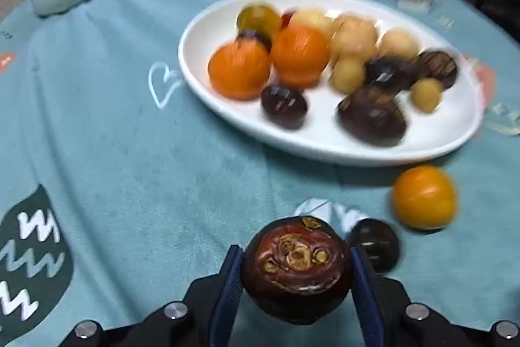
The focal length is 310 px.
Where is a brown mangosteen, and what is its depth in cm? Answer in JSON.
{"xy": [296, 277], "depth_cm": 10.1}
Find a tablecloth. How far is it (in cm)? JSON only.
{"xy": [144, 166], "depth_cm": 18.0}
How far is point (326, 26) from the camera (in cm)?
24.3
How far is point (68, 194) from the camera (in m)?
0.157
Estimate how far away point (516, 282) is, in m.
0.154
